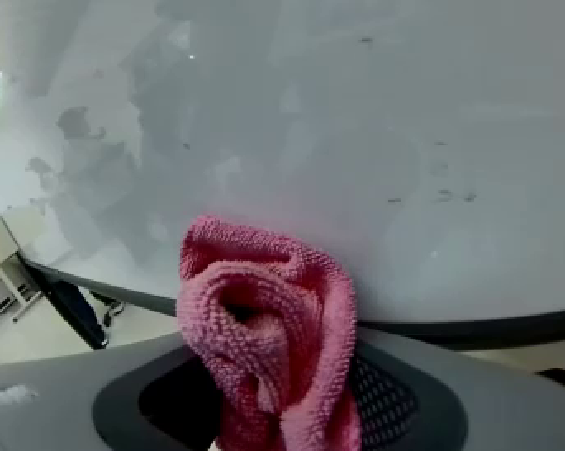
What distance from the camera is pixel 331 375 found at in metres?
0.08

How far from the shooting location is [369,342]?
9.0cm

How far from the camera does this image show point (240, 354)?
0.254ft

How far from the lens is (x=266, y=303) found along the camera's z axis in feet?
0.29

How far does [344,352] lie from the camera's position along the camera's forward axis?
87 mm

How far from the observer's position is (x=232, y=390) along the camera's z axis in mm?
81

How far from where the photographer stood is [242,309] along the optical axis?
88mm

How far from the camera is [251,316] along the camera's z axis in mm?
88

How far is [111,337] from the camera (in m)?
1.35
